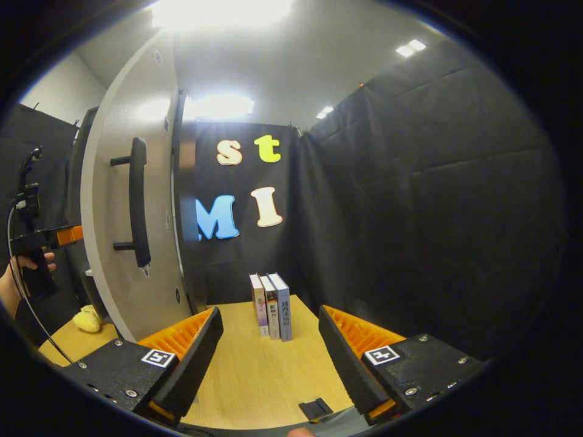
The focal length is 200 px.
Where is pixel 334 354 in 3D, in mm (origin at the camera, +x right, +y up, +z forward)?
(33, -101, 96)

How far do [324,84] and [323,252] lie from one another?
8.369ft

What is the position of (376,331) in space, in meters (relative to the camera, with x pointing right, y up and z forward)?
(0.057, -0.079, 0.095)

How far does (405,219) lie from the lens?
0.666 m

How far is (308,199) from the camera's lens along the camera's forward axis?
1245 mm

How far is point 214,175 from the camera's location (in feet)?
3.747

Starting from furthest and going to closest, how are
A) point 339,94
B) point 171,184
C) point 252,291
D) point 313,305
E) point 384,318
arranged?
point 339,94 → point 313,305 → point 384,318 → point 252,291 → point 171,184

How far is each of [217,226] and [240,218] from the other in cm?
15.7

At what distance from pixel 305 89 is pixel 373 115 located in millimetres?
2121

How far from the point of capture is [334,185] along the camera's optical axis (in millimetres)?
1098

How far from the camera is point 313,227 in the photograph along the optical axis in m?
1.182

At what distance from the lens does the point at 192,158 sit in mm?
630

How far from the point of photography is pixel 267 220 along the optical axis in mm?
1219

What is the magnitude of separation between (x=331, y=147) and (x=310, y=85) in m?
1.898

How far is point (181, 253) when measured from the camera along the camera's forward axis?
420 millimetres

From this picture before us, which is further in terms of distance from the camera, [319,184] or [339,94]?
[339,94]

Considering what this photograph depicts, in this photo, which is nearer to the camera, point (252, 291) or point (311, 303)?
point (252, 291)
